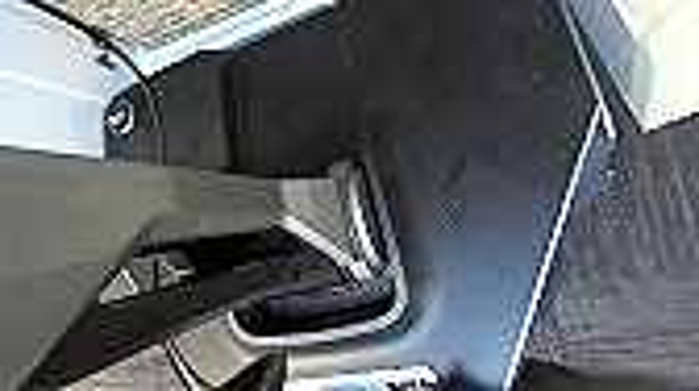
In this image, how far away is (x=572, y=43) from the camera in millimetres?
363

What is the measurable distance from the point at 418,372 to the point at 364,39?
0.385m

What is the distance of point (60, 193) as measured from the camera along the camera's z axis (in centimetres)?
12.0

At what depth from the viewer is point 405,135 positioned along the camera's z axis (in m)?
0.411

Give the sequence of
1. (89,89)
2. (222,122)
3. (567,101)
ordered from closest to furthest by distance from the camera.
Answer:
(567,101), (222,122), (89,89)

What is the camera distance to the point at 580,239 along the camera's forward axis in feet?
1.973

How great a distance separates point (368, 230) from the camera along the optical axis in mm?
339

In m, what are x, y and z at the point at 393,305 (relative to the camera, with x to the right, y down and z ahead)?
(0.055, 0.110, 0.372)

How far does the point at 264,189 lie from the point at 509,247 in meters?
0.257

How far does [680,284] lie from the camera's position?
1.822 ft

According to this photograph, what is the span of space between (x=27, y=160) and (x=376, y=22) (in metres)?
0.413

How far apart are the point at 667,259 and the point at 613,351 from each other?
0.168 m

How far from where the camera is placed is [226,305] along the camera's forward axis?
0.645 ft

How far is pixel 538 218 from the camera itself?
35.4cm

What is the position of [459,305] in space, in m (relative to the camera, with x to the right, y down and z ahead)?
(0.122, 0.109, 0.368)

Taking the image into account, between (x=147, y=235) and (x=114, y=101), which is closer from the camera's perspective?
(x=147, y=235)

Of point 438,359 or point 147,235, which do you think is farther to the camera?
point 438,359

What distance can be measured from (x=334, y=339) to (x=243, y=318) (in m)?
0.121

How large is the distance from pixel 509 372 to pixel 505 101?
0.882 ft

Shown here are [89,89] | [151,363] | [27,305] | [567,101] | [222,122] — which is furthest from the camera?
[151,363]

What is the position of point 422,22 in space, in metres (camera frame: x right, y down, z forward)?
(0.096, -0.205, 0.422)

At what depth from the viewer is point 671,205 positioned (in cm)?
56.2

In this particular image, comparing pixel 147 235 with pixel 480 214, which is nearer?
pixel 147 235
